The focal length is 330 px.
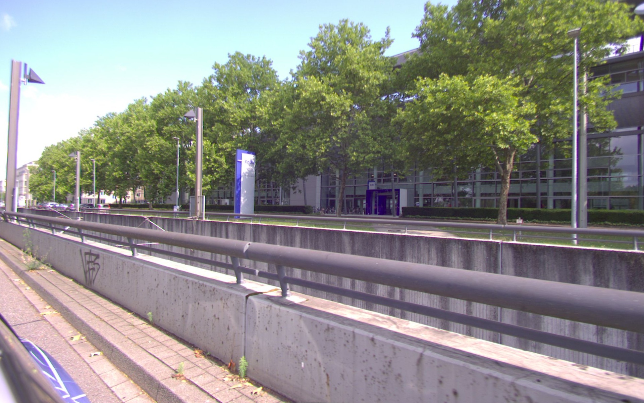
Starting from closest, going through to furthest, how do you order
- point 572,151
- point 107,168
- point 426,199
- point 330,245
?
1. point 330,245
2. point 572,151
3. point 426,199
4. point 107,168

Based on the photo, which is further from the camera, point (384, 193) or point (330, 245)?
point (384, 193)

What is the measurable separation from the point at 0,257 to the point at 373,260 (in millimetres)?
10257

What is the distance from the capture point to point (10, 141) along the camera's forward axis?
38.2 ft

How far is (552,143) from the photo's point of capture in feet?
49.3

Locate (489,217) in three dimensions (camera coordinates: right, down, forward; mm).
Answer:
(15069, 1484, 29229)

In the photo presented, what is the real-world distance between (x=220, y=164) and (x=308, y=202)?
27568 millimetres

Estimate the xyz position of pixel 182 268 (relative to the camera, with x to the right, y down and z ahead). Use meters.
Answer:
(-7.67, 3.77, 19.15)

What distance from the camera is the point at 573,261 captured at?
293 inches

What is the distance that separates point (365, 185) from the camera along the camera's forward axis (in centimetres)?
5966

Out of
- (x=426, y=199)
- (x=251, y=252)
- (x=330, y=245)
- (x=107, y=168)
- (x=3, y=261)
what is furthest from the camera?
(x=107, y=168)

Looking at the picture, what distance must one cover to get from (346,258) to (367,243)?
0.96m

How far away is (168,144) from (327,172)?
2367cm

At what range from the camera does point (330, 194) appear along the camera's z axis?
5808 cm

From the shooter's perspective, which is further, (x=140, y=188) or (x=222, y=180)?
(x=140, y=188)

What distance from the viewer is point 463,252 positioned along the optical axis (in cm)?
902

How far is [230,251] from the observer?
52.9ft

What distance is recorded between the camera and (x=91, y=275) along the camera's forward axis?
5108 millimetres

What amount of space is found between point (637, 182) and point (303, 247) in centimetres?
3717

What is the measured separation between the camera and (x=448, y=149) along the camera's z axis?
21008 millimetres

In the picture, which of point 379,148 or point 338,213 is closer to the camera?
point 379,148

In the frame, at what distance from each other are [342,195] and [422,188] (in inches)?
519

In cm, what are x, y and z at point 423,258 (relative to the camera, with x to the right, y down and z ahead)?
(310, 165, 973)
